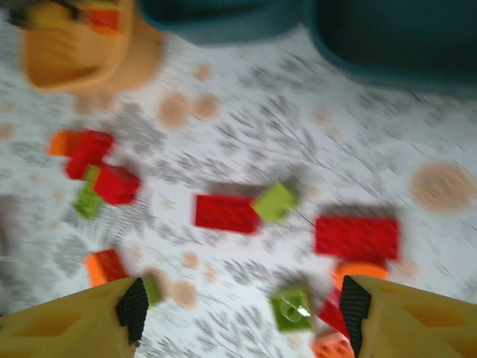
1. When adding a border on one side to centre the orange container near (82, 61), which side is left without a border, left or right?
right
2. After a horizontal flip of the picture, which one should I tell a viewer is the rightmost, the orange lego near (105, 268) or the light green lego near (279, 199)?
the orange lego
3. If I poke the orange container near (82, 61) on its right side, will it slide toward the centre of the photo?
no
4. Hit the orange lego near (105, 268) from its left side, as seen in the image: would it move toward the picture's middle?
yes
